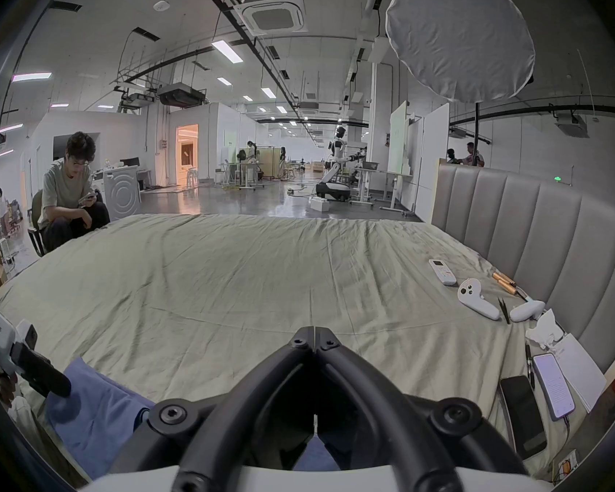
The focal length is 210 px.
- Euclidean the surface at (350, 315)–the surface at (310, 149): 7.233m
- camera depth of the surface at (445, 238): 0.793m
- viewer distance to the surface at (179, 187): 5.765m
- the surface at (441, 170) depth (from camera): 0.882m
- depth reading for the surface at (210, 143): 6.037m
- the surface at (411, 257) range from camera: 0.627m
